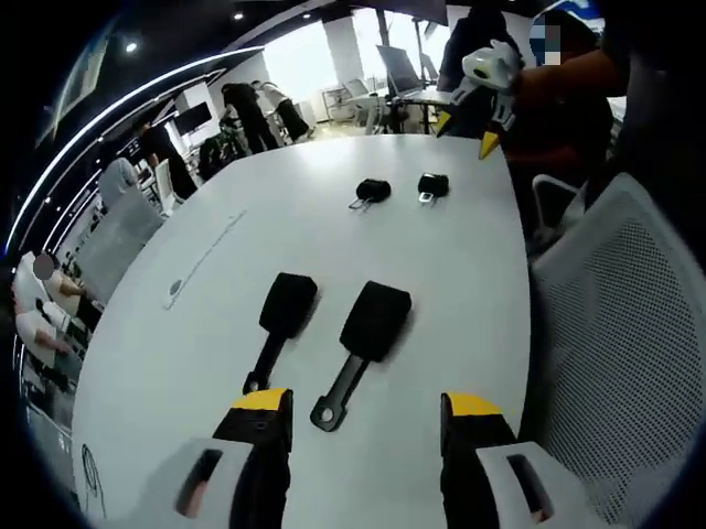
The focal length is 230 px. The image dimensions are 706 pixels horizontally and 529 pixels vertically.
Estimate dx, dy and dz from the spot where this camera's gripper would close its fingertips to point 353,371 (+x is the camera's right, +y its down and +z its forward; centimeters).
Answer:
(-1.4, 2.9, 9.7)

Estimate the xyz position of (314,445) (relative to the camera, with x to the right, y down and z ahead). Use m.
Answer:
(-0.046, 0.153, 0.174)

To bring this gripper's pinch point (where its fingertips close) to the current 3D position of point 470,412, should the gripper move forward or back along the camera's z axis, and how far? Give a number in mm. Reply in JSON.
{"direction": "back", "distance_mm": 37}

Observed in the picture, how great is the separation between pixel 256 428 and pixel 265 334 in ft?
0.67

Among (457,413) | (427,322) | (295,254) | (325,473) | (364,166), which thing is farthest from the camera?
(364,166)

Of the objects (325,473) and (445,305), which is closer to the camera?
(325,473)

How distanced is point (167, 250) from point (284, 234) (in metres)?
0.42

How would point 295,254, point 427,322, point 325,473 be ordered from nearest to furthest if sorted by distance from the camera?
point 325,473, point 427,322, point 295,254

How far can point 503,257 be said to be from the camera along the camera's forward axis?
25.7 cm

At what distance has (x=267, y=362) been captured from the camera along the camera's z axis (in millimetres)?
229

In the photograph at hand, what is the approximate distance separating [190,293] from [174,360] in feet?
0.42

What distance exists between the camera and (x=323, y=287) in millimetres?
282

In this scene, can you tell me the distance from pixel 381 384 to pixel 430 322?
80mm

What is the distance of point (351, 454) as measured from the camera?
165 mm

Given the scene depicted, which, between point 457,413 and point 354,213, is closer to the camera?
point 457,413

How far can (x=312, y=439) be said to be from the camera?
0.18 m

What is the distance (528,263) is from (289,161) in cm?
62.6

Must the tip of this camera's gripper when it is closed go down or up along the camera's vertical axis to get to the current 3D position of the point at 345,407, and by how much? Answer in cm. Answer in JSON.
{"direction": "down", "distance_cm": 5.9}

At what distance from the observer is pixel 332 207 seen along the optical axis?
381 millimetres

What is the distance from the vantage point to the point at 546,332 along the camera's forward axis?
0.631ft

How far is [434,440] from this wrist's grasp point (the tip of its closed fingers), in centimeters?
10.7

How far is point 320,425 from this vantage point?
0.18m

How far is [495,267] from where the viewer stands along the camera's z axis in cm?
25.1

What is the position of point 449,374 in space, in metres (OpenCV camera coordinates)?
(0.079, 0.087, 0.194)

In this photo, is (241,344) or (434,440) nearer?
(434,440)

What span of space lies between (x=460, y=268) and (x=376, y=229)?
5.12 inches

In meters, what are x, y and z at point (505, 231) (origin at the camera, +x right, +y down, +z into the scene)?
(0.199, -0.069, 0.281)
